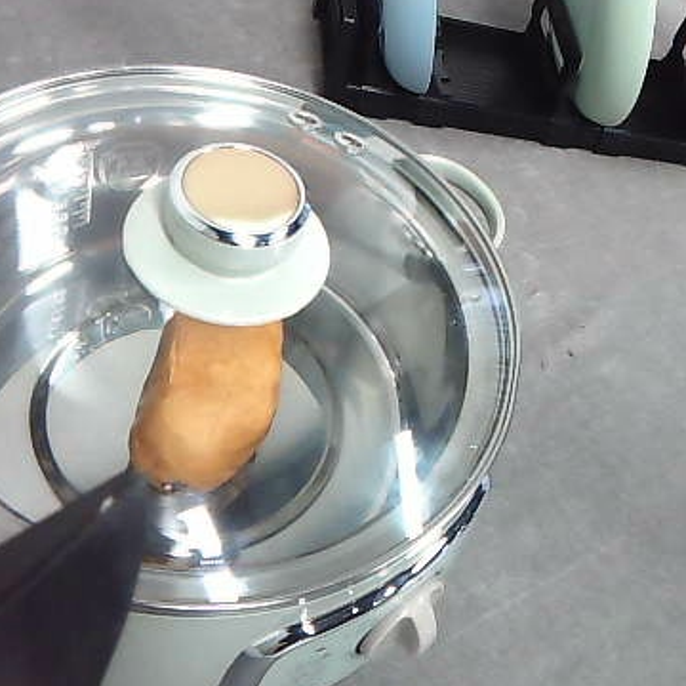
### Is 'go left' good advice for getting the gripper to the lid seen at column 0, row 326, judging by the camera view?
yes

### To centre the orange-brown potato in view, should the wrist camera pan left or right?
left

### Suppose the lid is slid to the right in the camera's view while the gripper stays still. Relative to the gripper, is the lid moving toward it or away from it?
toward it

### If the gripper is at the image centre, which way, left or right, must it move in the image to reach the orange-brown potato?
left

